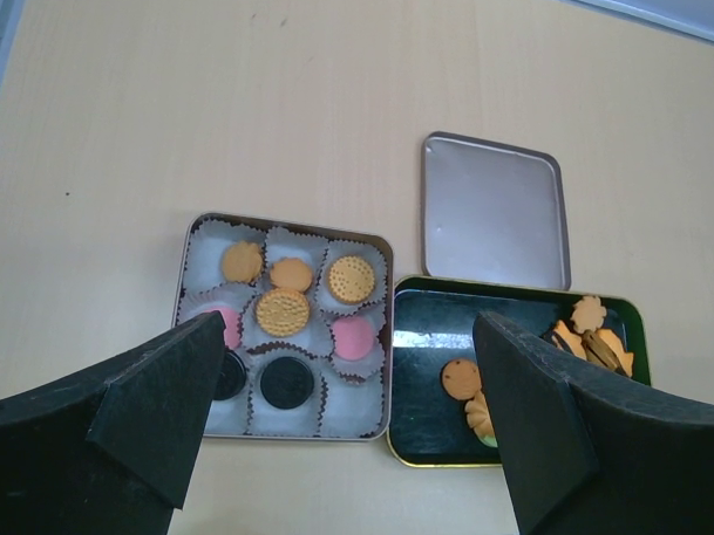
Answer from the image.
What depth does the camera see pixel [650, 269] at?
~56.5 centimeters
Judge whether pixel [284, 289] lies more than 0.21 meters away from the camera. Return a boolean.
true
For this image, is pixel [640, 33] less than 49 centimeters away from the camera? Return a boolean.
false
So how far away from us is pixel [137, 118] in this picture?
~44.7 centimeters
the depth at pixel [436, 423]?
~44.1 centimeters
